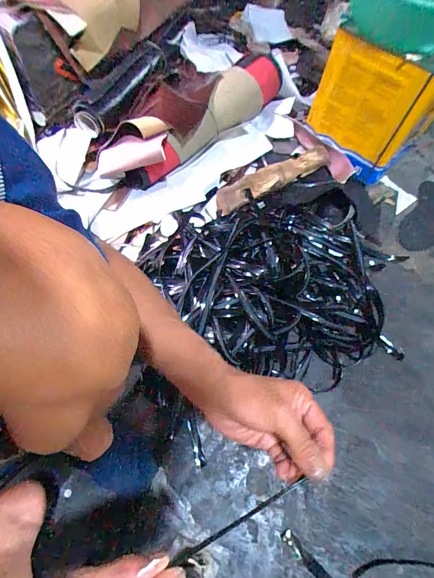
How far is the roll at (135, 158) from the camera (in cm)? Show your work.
Edge pixels: (97, 164), (166, 137)
Physical size ≈ 16.4 cm
Size in pixels = √((166 − 97)² + (164 − 137)²) = 74 px
Focal length ≈ 320 px
Depth = focal length × physical size ÷ size in pixels = 320 × 16.4 ÷ 74 = 70.9 cm
